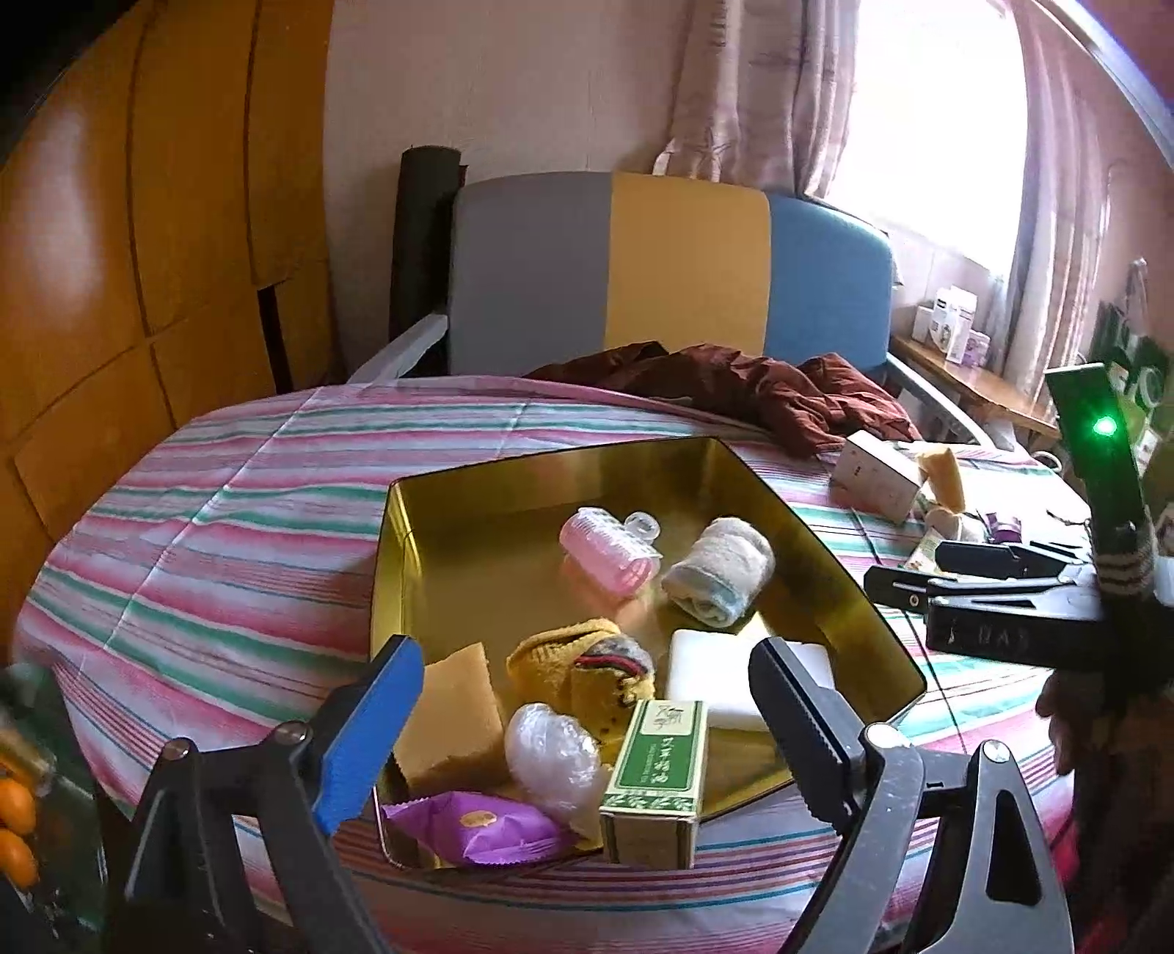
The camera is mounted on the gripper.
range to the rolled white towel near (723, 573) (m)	0.266
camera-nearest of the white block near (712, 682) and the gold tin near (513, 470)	white block
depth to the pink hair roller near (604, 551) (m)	0.294
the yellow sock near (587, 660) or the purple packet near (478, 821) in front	purple packet
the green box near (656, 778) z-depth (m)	0.130
